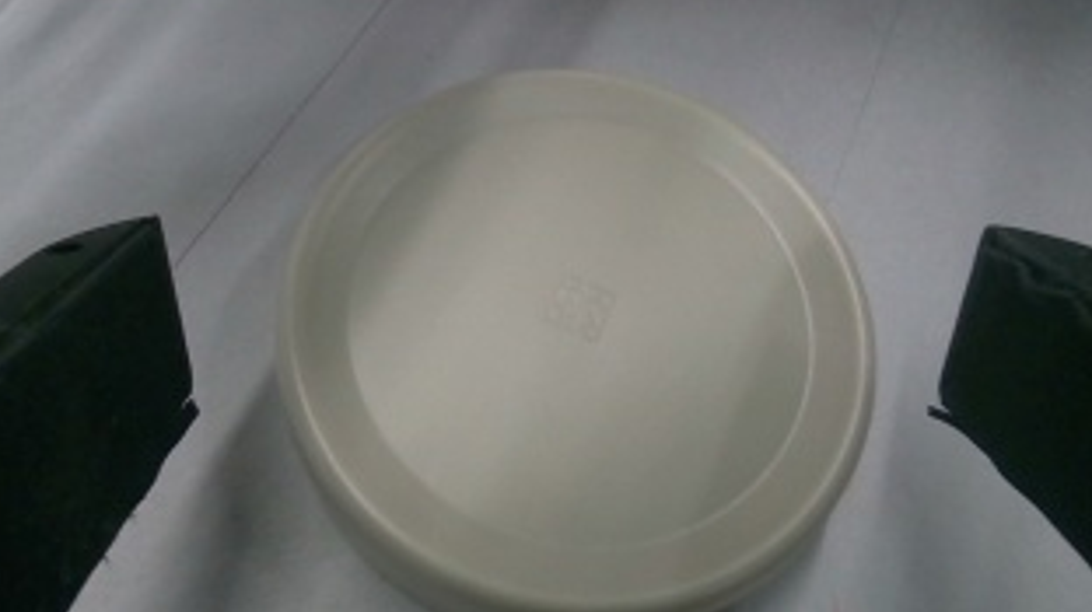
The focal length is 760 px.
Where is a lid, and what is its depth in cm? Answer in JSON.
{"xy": [575, 347], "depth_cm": 10.4}
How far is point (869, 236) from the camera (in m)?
0.139
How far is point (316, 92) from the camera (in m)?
0.141
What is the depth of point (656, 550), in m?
0.092
